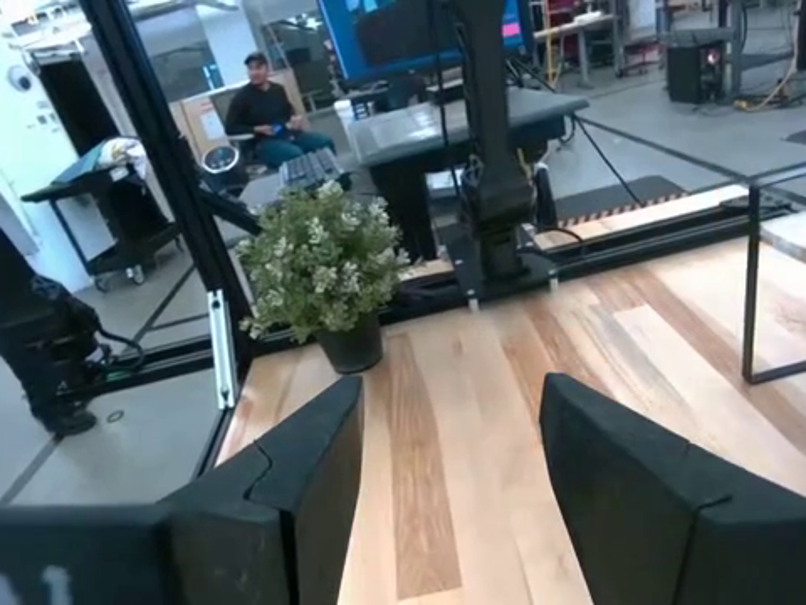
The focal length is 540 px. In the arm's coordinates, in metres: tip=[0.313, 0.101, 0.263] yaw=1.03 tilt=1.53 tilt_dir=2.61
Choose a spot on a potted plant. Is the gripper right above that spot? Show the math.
Potted plant: pixel (321, 271)
Where the gripper would land: below the image
Gap right in the image: about -0.121 m
Gap up in the image: about 0.413 m
Image right, in the arm's axes = (cos(yaw), sin(yaw)) = (cos(1.03), sin(1.03)) = (0.515, 0.857)
Image up, in the arm's axes = (-sin(yaw), cos(yaw)) = (-0.857, 0.515)
Move = gap right * image right + gap up * image up = -0.121 * (0.515, 0.857) + 0.413 * (-0.857, 0.515) = (-0.416, 0.109) m
Target = tip + move = (0.313, 0.101) + (-0.416, 0.109) = (-0.103, 0.210) m
Distance to move = sqrt((-0.416)^2 + 0.109^2) = 0.430 m
Lined up (within 0.02 m)? 0.430 >= 0.02, so no
